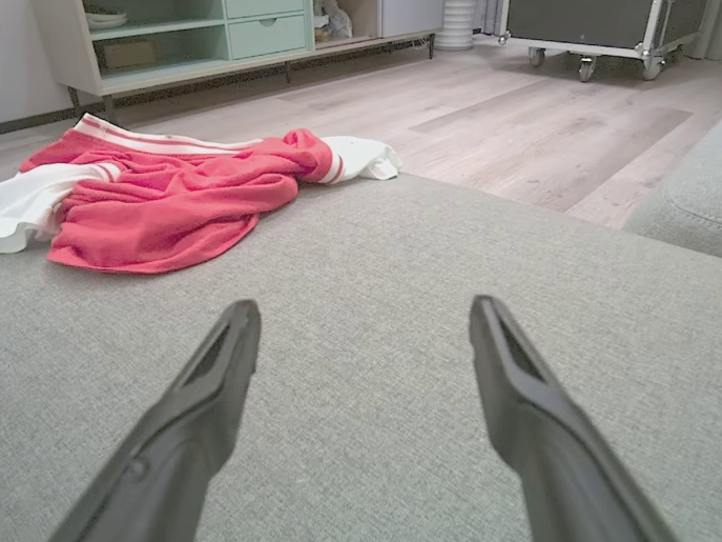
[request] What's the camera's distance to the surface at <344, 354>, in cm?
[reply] approximately 25.8 centimetres
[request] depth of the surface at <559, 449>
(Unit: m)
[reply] approximately 0.070 metres
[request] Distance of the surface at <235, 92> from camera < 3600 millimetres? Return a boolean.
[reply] true
